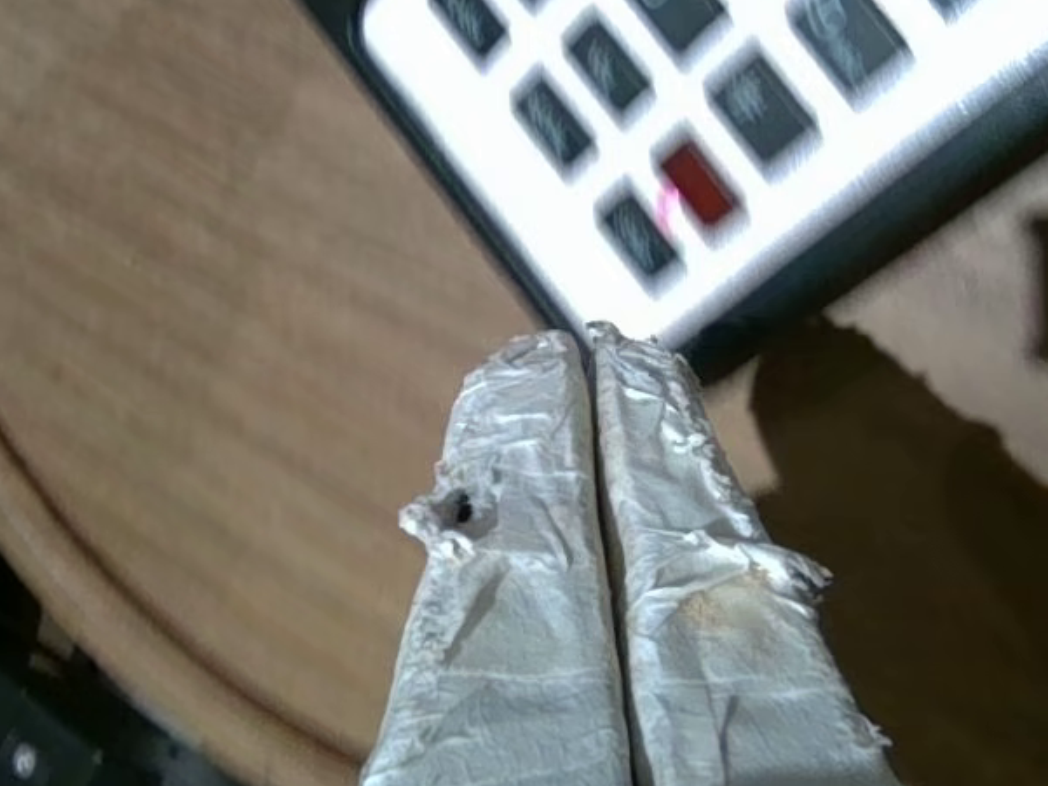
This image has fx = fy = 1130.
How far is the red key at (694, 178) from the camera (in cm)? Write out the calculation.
Actual span ~ 1.2 cm
Opposite edges: (672, 148), (724, 218)
Span in the image = sqrt((724 - 672)**2 + (218 - 148)**2) = 87 px
Distance from the camera = focal length * actual span / span in the image = 1130 * 1.2 / 87 = 15.6 cm
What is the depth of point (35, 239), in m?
0.27
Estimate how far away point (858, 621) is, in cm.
18.7
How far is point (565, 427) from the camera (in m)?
0.11
